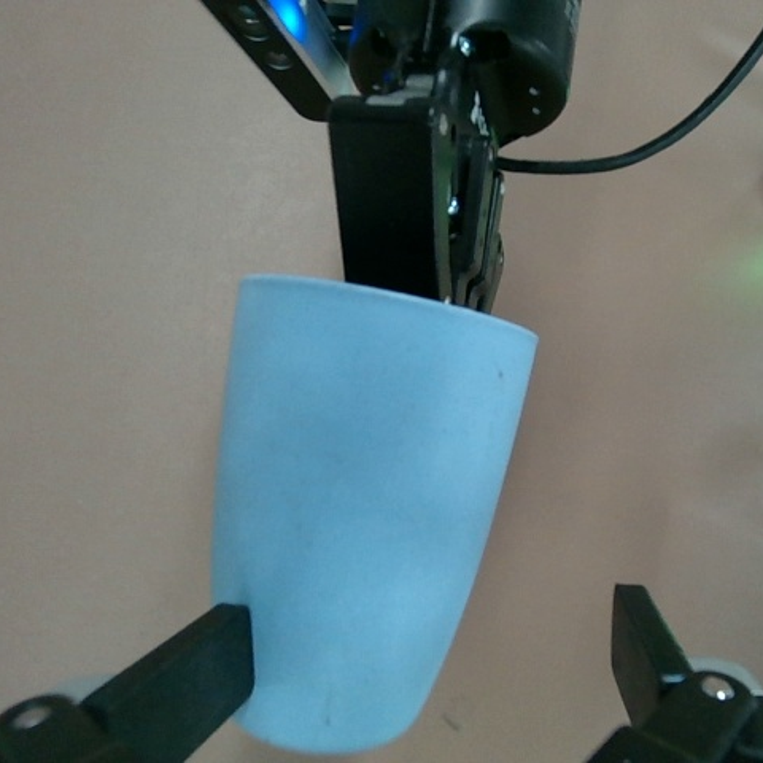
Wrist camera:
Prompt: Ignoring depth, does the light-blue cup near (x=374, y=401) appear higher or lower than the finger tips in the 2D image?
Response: higher

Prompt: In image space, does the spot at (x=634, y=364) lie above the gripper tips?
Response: yes

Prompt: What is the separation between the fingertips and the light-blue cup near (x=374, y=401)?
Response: approx. 7.1 cm

